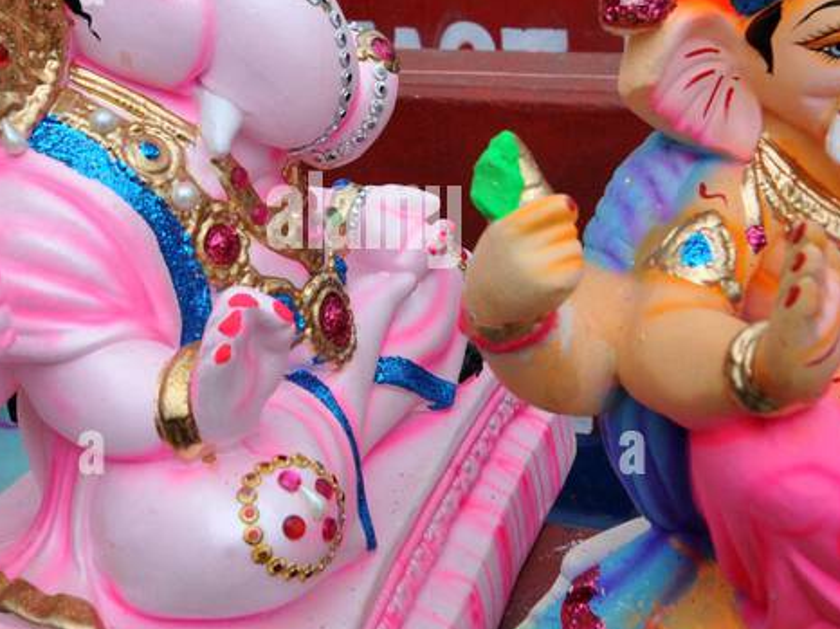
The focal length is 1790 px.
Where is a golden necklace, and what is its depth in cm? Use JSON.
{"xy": [217, 213], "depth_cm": 57.2}
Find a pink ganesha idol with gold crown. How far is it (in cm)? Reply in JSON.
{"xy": [152, 334], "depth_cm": 55.7}
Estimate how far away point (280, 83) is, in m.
0.567
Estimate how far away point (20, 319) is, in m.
0.535
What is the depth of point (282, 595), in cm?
55.9
